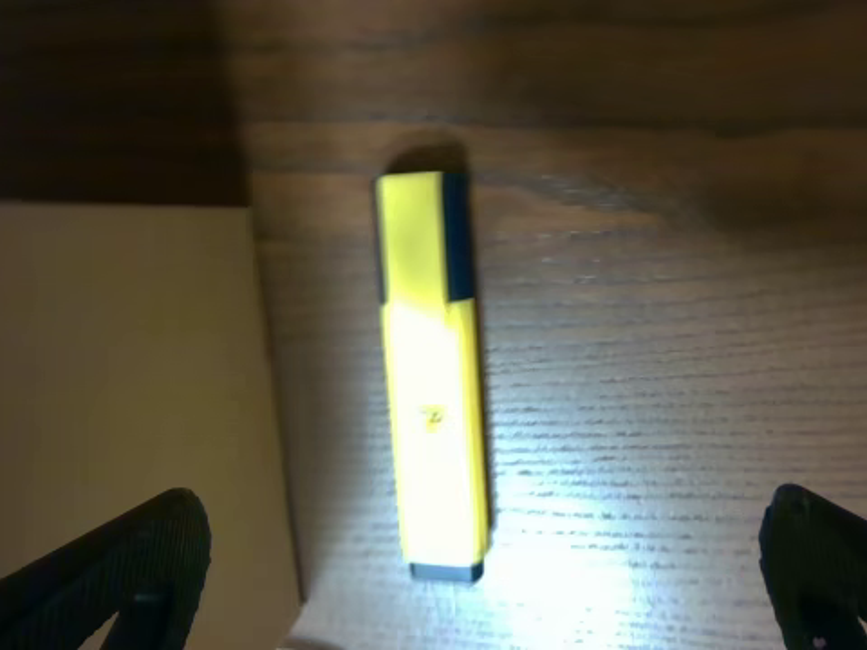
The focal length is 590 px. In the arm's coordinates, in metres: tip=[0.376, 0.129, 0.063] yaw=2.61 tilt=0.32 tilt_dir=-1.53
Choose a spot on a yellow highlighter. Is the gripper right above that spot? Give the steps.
Yellow highlighter: pixel (421, 199)
Going straight down, the gripper lands at: (526, 406)
Gap right in the picture ≈ -0.025 m
Gap up in the picture ≈ 0.056 m
Picture right, in the arm's axes = (cos(yaw), sin(yaw)) = (cos(2.61), sin(2.61)) = (-0.862, 0.507)
Picture up, in the arm's axes = (-sin(yaw), cos(yaw)) = (-0.507, -0.862)
Move = gap right × picture right + gap up × picture up = -0.025 × (-0.862, 0.507) + 0.056 × (-0.507, -0.862) = (-0.007, -0.061) m
New position = tip + move = (0.376, 0.129) + (-0.007, -0.061) = (0.369, 0.068) m
Distance to move = √((-0.007)² + (-0.061)²) = 0.061 m
Lined up (within 0.02 m)? 0.061 ≥ 0.02, so no
